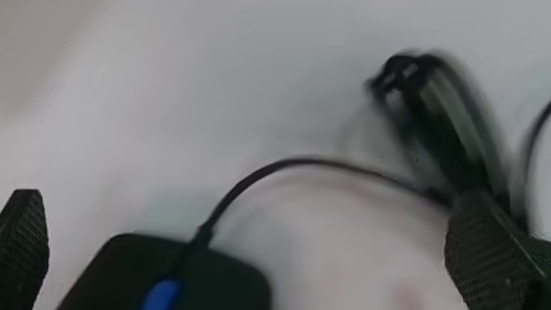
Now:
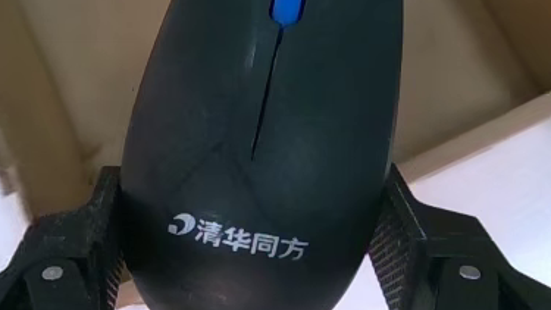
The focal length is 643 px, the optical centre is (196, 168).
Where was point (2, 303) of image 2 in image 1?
on the gripper
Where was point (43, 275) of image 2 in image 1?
on the gripper
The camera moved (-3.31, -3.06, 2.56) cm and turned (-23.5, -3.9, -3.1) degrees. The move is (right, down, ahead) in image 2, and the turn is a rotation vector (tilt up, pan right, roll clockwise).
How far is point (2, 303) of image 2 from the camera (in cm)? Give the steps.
Same point in image 1: it moves with the camera, so can't triangulate
Estimated depth ≈ 10.9 cm
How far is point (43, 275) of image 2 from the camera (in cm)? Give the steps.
Same point in image 1: it moves with the camera, so can't triangulate
Estimated depth ≈ 11.1 cm
